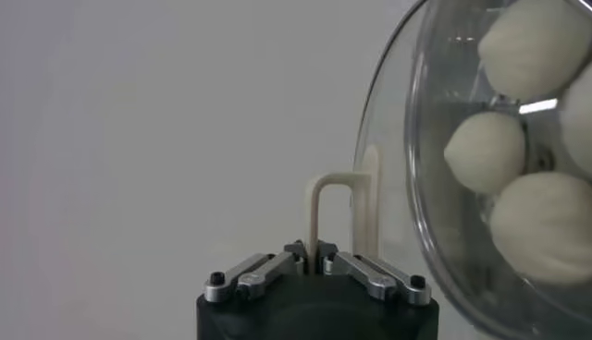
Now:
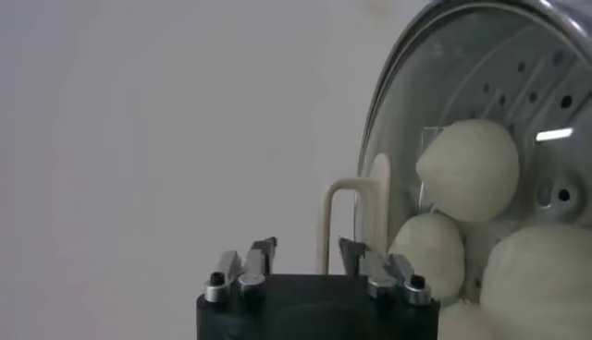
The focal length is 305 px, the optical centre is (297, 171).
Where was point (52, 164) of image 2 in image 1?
[104, 114]
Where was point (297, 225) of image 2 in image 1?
[338, 168]
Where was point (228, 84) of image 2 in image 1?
[268, 31]
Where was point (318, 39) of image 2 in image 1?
out of view
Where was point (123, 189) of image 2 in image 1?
[170, 136]
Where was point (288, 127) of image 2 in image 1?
[327, 72]
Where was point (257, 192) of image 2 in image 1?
[298, 136]
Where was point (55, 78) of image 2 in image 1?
[105, 33]
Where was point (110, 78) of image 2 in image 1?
[155, 30]
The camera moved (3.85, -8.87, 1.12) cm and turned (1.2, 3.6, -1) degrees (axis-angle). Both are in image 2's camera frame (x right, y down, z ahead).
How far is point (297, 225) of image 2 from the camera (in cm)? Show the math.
In image 1: (338, 168)
Lens distortion: small
Corrected for the turn = (338, 168) rotated by (-1.2, -3.6, 1) degrees = (319, 175)
Parallax in y = 175 - 225 = -50 px
Pixels from centre = 175 - 171 = 4 px
Depth = (focal length · move down - pixels from centre · move ahead) / parallax = (305 · (-8.87) - 4 · 1.12) / (-50) = (-2705.35 - 4.48) / (-50) = -2709.83 / (-50) = 54.2 cm
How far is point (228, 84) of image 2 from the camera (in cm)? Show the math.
In image 1: (268, 31)
Lens distortion: small
Corrected for the turn = (268, 31) rotated by (-1.2, -3.6, 1) degrees = (251, 37)
Parallax in y = 37 - 84 = -47 px
Pixels from centre = 37 - 171 = -134 px
Depth = (focal length · move down - pixels from centre · move ahead) / parallax = (305 · (-8.87) - (-134) · 1.12) / (-47) = (-2705.35 - (-150.08)) / (-47) = -2555.27 / (-47) = 54.4 cm
